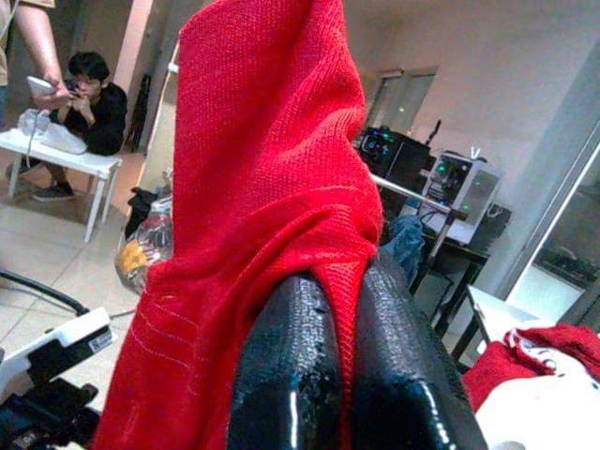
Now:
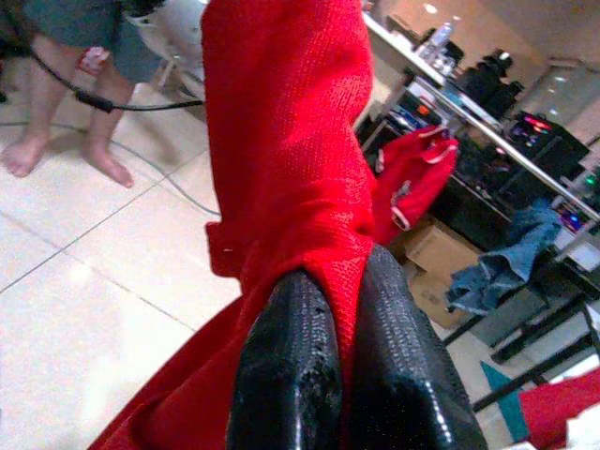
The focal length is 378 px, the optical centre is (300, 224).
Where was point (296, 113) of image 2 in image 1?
moved
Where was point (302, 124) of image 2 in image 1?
moved
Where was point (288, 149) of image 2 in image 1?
moved
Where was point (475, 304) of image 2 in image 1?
hidden
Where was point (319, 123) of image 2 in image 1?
moved
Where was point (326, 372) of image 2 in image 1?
on the gripper
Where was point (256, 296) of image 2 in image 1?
on the gripper
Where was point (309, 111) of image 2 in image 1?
moved
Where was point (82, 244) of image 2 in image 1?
out of view
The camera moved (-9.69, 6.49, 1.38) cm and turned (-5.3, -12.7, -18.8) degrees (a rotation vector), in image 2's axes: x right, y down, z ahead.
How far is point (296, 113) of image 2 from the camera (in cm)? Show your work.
Same point in image 1: it moved, so can't triangulate
Depth by eye ≈ 10.6 cm
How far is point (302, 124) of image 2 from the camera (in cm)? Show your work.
Same point in image 1: it moved, so can't triangulate
Depth by eye ≈ 10.4 cm
